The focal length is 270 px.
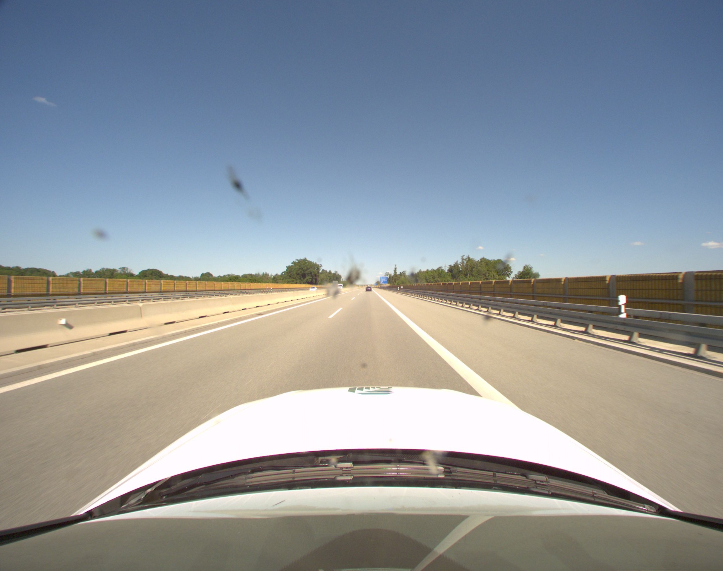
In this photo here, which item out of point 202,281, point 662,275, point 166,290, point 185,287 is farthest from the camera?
point 202,281

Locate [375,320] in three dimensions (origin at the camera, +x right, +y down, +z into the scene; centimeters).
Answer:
(40, 161, 1190)

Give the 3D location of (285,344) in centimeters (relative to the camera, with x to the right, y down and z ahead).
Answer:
(-217, 160, 726)

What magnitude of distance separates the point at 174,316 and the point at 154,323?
3.71 ft

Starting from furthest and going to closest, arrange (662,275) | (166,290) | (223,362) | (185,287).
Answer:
(185,287) > (166,290) > (662,275) > (223,362)

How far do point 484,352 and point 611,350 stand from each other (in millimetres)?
2924

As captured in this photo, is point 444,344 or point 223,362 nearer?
point 223,362

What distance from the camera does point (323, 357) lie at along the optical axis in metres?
5.89

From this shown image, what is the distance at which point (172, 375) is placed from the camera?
15.4ft

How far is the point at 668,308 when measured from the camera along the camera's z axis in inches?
274

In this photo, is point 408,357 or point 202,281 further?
point 202,281

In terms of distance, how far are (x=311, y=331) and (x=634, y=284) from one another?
9.82 meters

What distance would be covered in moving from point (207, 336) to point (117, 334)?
237 centimetres

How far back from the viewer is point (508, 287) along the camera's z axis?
48.9 ft

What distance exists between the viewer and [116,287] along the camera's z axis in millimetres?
23862

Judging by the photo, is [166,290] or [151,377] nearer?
[151,377]

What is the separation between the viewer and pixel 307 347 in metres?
6.86

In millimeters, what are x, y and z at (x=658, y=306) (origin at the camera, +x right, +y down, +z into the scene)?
(7736, 591, 7174)

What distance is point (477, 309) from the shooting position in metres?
15.9

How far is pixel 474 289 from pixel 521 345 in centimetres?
1370

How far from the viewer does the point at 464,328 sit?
953 cm

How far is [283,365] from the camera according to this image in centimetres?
525

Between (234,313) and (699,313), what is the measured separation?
16441 mm
